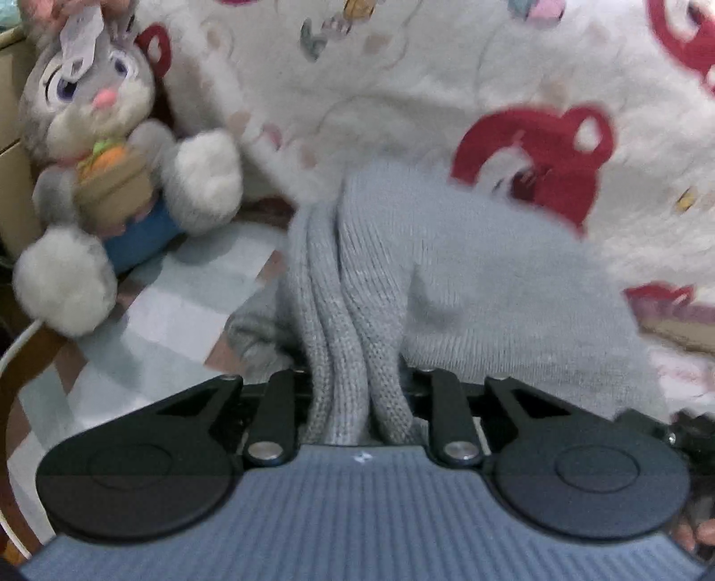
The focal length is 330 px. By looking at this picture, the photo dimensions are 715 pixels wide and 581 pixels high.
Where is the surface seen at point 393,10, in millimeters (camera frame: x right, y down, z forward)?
(38, -301, 291)

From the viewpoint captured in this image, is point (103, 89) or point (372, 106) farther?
point (372, 106)

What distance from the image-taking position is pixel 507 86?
313mm

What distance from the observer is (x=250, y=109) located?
394 mm

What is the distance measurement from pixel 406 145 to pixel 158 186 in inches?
11.96

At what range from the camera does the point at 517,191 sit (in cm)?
38.8

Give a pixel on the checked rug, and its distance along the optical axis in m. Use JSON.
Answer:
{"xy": [161, 313], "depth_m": 0.346}

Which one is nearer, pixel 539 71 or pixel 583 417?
pixel 583 417

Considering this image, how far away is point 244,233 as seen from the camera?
1.523 feet

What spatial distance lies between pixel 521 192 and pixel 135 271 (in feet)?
1.721

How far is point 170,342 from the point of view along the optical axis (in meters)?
0.322

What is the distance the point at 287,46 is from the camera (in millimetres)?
341

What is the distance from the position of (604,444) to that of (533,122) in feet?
1.253

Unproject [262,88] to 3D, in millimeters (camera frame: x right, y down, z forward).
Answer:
(-132, -248, 382)

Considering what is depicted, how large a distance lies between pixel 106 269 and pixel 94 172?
0.324 ft

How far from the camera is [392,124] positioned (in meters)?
0.382

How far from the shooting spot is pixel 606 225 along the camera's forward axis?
373 millimetres

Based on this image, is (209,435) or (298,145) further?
(298,145)
